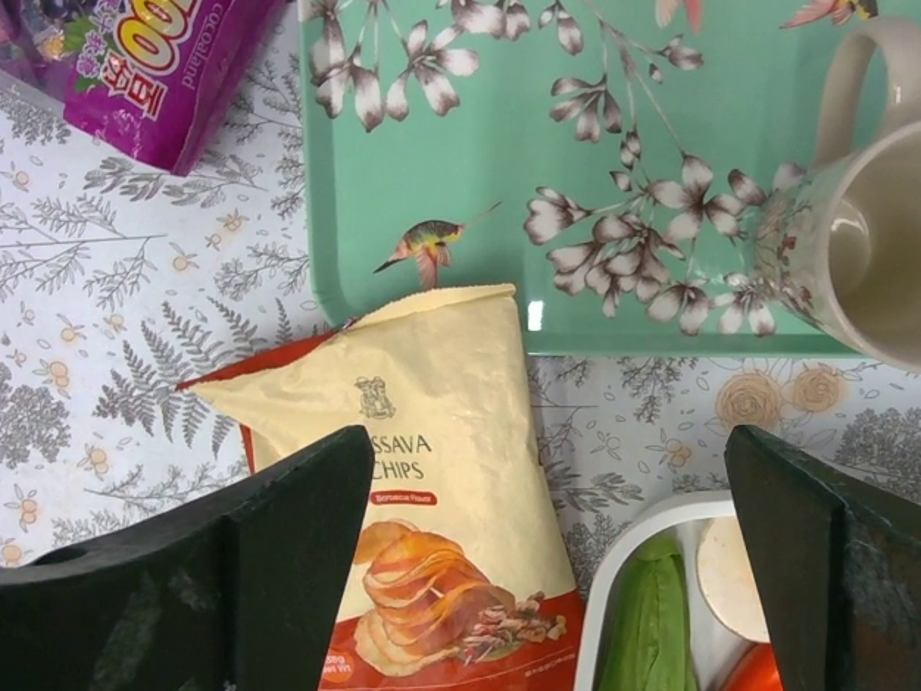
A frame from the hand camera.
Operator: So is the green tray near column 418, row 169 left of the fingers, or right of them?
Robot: Left
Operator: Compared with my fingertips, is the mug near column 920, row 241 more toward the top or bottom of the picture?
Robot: Top
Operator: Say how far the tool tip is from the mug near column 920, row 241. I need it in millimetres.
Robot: 249 millimetres
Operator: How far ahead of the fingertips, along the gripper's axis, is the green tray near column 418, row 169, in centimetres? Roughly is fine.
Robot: 24 centimetres
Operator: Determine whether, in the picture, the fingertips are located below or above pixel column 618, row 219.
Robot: Below
